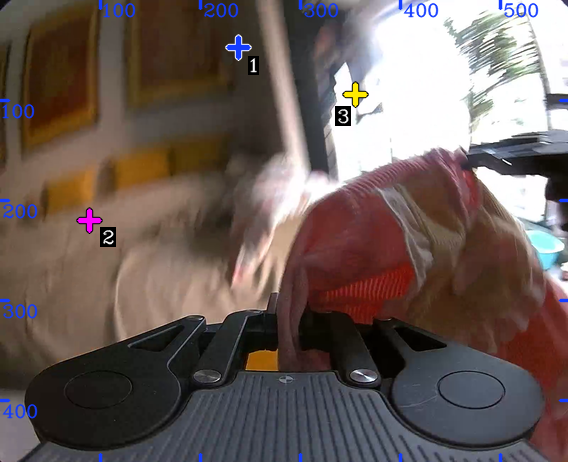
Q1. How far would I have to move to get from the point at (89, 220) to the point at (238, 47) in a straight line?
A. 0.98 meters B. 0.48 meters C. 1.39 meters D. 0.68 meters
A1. C

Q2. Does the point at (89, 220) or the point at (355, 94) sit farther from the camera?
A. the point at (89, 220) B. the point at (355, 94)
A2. B

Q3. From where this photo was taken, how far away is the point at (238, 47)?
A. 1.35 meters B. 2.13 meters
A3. A

